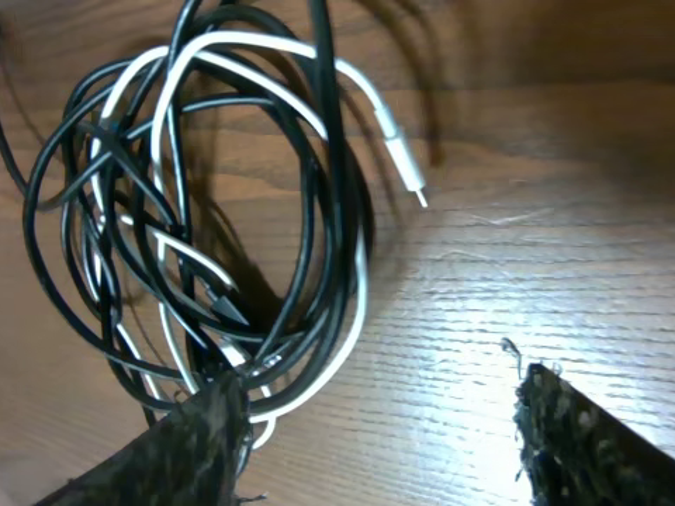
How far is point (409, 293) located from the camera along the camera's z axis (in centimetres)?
16.0

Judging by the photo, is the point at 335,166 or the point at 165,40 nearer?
the point at 335,166

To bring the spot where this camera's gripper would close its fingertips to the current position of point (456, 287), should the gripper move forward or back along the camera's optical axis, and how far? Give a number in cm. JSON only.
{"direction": "forward", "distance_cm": 5.6}

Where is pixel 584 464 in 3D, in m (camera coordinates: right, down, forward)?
(0.036, 0.031, 0.064)

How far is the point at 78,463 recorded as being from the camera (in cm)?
32.3

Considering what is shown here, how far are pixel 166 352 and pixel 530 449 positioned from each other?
199 millimetres

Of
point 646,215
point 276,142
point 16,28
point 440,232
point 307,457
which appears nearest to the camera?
point 646,215

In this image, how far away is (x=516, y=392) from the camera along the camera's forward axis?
0.148 metres

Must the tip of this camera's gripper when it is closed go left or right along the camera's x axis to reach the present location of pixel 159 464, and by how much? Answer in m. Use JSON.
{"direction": "left", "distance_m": 0.034}

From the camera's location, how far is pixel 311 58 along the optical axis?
0.150 metres

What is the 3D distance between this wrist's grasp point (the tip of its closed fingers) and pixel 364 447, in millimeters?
103

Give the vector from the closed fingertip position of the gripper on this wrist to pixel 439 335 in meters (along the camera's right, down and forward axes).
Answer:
(0.029, -0.006, 0.063)

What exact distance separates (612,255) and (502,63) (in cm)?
6.3

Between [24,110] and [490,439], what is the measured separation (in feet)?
0.916

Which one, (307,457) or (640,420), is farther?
(307,457)

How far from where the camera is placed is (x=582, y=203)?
12.4cm

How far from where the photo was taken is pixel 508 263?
139 mm

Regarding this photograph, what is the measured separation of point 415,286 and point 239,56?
102 mm

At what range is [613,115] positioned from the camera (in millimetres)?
115

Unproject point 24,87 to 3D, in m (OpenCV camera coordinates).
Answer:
(-0.163, -0.087, 0.249)

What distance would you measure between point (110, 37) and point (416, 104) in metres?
0.148

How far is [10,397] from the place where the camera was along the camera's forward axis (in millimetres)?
353

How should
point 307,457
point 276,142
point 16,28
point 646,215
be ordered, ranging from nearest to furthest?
point 646,215
point 276,142
point 307,457
point 16,28

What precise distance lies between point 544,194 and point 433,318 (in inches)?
2.19

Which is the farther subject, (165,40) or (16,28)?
(16,28)

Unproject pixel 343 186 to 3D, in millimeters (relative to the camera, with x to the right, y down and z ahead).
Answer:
(2, -22, 151)

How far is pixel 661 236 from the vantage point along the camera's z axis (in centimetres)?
11.6
